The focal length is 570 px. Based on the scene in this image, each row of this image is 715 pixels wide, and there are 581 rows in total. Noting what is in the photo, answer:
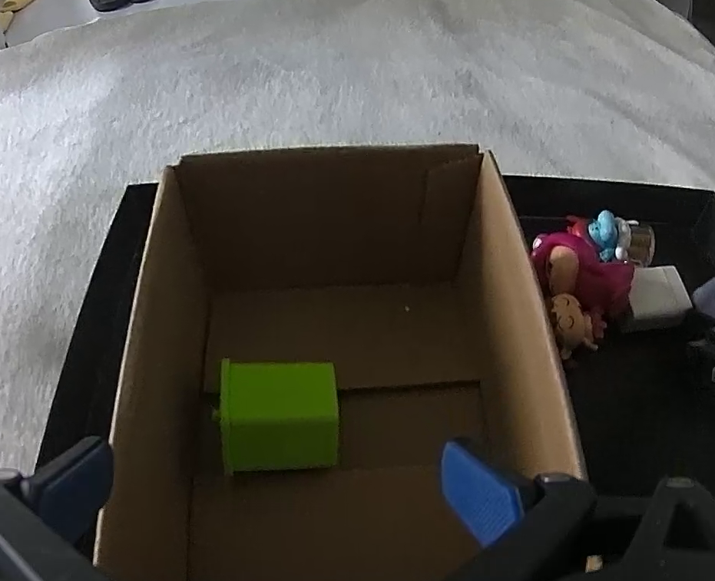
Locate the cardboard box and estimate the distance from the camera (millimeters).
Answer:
[534, 335], 211 millimeters

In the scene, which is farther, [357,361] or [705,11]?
[705,11]

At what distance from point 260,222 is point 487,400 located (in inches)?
5.67

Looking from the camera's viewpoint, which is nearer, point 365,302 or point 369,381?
point 369,381

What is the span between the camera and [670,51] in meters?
0.545

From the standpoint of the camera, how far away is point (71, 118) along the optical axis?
1.610 ft

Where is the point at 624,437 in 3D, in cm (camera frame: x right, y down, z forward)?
(14.5, 7.6, 27.4)

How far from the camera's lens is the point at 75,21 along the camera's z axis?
5.790ft

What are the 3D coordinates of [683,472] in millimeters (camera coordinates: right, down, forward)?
(179, 94, 259)

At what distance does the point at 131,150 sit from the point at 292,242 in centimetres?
23.8

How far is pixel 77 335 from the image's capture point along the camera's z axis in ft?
0.918

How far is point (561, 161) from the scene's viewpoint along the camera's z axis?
0.430 meters

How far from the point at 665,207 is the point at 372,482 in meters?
0.283

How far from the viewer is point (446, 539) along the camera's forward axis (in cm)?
24.0

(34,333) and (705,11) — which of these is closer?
(34,333)

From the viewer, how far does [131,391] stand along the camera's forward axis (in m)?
0.186

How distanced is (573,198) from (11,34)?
2232mm

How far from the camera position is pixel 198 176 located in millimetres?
261
